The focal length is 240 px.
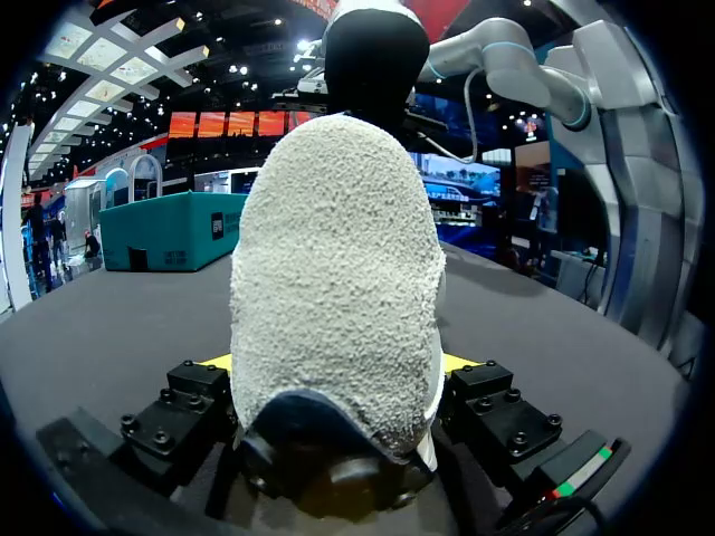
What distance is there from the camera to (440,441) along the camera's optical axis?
8.3 cm

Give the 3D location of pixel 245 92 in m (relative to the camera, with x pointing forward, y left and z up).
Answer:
(3.769, 2.314, 3.869)

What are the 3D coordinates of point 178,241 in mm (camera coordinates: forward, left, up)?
(335, 302, 45)

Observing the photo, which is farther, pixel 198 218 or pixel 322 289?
pixel 198 218

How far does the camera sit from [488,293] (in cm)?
28.9

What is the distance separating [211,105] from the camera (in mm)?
3698

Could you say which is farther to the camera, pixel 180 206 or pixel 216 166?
pixel 216 166

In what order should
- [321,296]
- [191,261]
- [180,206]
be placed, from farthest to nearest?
[191,261]
[180,206]
[321,296]

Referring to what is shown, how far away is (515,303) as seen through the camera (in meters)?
0.252

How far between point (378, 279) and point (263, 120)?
5511 mm

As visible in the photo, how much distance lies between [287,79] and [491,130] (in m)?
4.258

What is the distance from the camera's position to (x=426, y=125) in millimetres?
156

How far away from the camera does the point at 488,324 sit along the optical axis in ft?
0.672

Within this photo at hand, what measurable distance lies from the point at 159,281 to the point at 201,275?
80mm

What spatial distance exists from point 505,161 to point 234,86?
5746 mm

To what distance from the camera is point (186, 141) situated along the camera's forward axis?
377.8 cm

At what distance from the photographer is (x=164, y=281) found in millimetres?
298

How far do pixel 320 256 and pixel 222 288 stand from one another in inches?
11.43

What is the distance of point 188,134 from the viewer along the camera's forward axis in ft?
12.310

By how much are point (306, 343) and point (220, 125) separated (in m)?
5.712

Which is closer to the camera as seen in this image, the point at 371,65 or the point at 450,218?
the point at 371,65

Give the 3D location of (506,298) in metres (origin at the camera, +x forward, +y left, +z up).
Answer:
(0.267, -0.211, -0.042)

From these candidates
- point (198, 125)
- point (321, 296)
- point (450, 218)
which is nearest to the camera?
point (321, 296)
